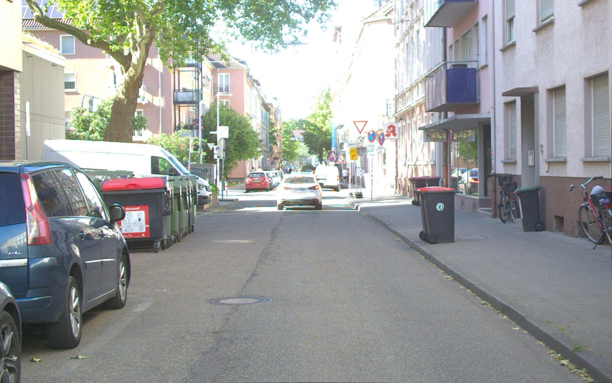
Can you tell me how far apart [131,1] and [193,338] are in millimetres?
33208

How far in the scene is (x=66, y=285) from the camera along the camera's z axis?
899cm

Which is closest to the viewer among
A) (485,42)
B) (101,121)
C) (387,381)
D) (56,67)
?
(387,381)

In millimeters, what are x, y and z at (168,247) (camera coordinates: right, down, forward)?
(-2600, 1150, 20998)

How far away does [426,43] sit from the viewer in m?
47.6

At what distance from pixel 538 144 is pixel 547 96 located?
5.78ft

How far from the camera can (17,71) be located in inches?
976

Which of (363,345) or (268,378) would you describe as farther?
(363,345)

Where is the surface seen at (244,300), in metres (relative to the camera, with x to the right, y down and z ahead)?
(-0.70, 1.31, 12.78)

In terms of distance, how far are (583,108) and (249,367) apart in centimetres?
1307

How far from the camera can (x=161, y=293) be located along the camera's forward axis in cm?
1357

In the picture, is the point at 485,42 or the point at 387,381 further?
the point at 485,42

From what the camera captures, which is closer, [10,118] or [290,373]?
[290,373]

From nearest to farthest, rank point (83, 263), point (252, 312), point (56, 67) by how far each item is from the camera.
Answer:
point (83, 263)
point (252, 312)
point (56, 67)

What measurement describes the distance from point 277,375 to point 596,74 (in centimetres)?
1257

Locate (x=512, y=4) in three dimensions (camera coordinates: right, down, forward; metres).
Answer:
(5.13, -4.49, 26.95)

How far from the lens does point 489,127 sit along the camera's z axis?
3101cm

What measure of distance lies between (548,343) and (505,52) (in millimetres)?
19057

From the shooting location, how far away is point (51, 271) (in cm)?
885

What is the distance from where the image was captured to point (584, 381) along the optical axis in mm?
8095

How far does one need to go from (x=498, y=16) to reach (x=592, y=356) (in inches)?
832

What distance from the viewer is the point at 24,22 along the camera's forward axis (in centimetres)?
2471

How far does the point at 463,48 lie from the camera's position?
35665 mm
